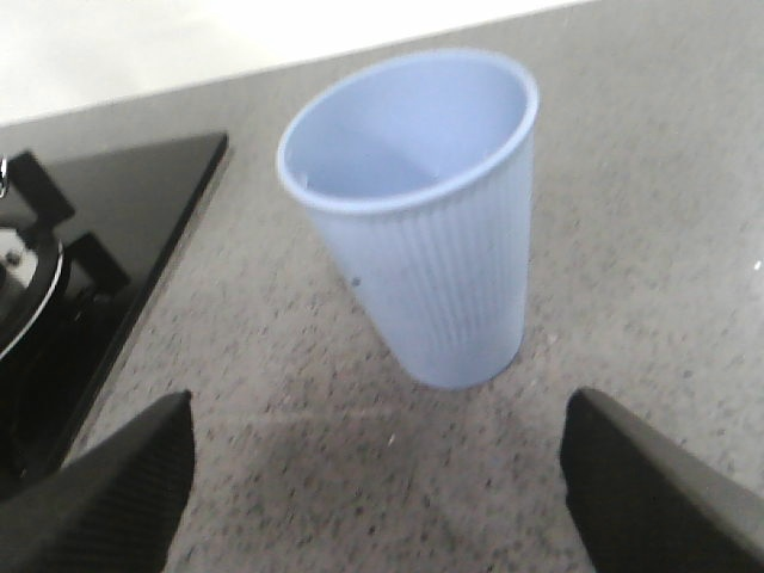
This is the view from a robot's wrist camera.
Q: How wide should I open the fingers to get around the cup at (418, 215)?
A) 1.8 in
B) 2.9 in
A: B)
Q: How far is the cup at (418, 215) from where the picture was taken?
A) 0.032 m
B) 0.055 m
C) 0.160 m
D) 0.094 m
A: C)
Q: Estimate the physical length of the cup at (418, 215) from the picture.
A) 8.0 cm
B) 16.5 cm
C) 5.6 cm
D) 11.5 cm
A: D)
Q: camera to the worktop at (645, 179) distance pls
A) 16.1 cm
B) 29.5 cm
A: B)
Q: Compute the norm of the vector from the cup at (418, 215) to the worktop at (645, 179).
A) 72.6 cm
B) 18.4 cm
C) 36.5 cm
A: B)
